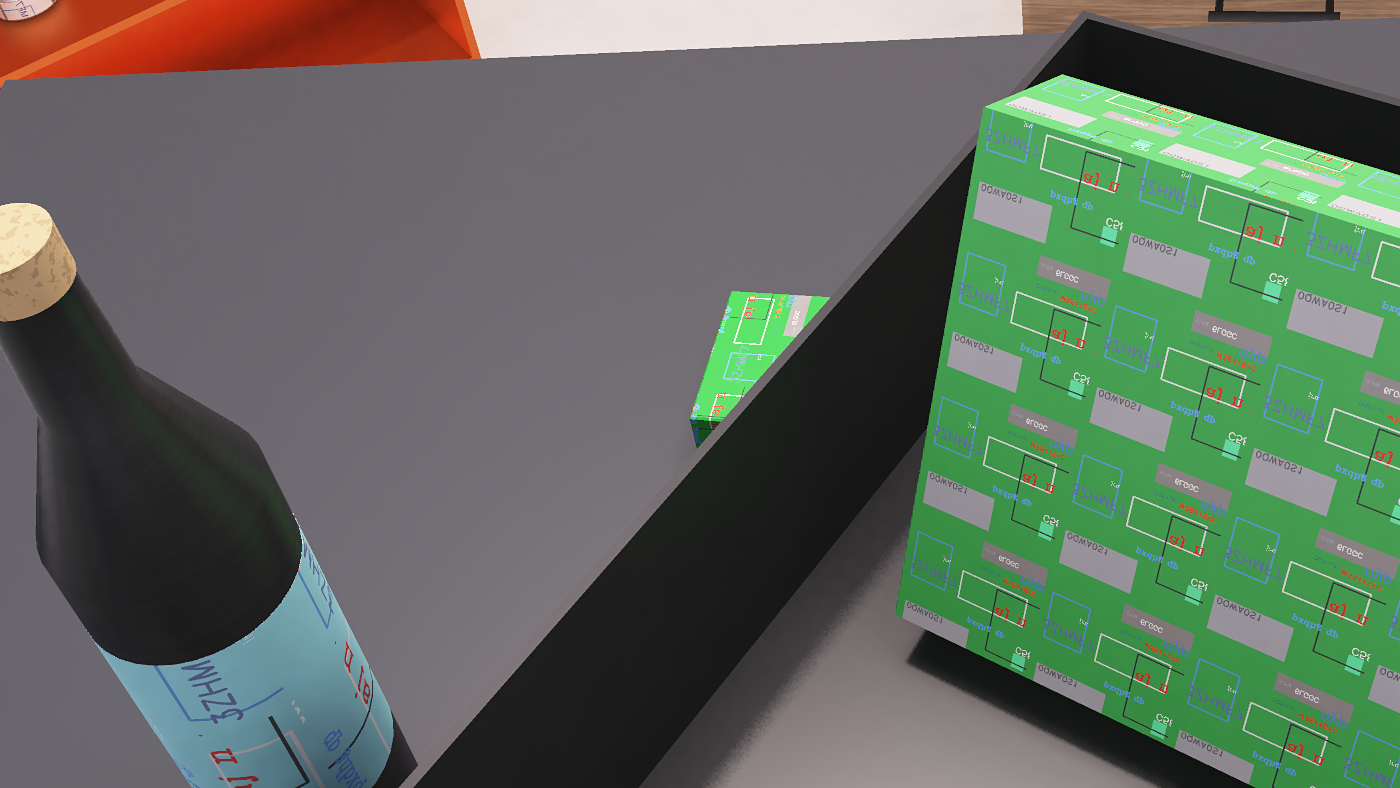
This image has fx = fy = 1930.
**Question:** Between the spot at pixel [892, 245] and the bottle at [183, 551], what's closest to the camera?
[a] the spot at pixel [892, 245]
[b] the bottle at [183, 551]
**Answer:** [b]

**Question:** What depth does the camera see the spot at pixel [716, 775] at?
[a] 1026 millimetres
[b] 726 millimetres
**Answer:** [b]

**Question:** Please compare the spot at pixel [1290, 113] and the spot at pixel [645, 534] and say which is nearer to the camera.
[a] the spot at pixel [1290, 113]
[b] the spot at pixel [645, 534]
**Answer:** [b]

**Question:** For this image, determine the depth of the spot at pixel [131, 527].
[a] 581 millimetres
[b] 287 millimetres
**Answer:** [a]

